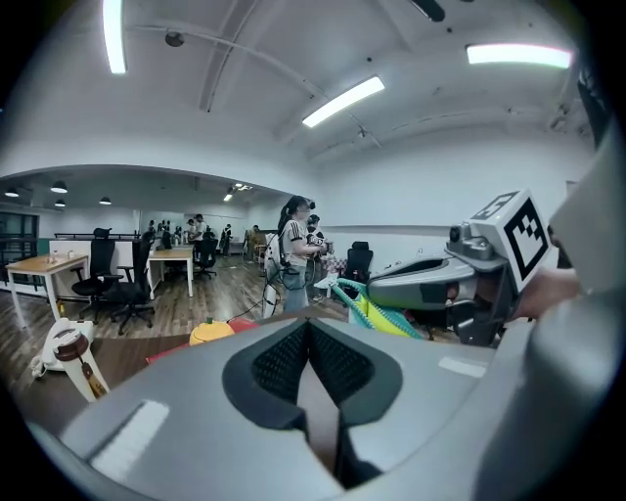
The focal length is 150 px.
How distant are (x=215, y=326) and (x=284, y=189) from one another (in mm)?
3283

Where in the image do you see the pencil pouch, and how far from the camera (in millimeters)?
(377, 314), 136 millimeters

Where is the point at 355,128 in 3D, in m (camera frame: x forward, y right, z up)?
(2.167, 0.841, 2.173)

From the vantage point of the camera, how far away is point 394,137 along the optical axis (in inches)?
82.70

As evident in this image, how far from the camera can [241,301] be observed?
240.9 centimetres

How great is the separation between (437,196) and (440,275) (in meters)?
2.692

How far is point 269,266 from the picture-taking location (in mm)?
1378

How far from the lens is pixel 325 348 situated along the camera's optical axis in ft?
0.283

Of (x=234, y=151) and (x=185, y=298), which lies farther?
(x=234, y=151)

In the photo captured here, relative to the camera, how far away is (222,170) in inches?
89.12

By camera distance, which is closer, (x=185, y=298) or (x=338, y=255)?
(x=185, y=298)

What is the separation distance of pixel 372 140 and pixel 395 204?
133.2cm

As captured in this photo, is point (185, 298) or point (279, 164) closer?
point (185, 298)

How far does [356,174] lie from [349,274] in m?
2.093

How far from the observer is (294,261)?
1370 mm

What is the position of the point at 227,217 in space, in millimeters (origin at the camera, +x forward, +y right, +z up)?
(5488, -3319, 1253)

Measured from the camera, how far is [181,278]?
9.651 ft

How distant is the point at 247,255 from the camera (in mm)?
5861
